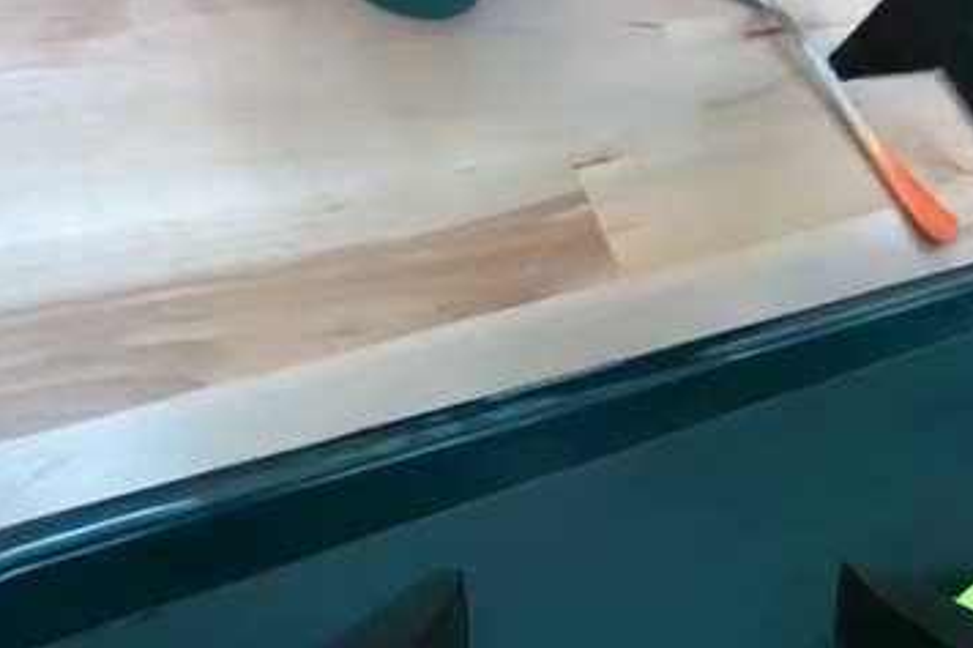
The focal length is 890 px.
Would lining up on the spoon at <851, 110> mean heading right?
yes

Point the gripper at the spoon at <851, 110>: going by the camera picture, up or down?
up

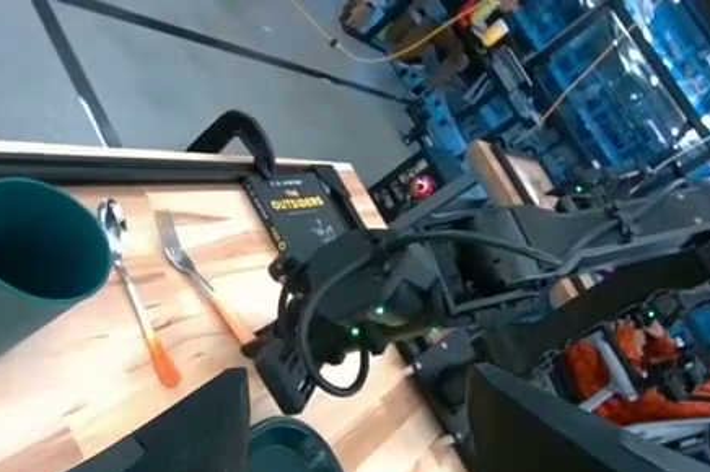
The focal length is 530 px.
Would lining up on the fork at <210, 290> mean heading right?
no

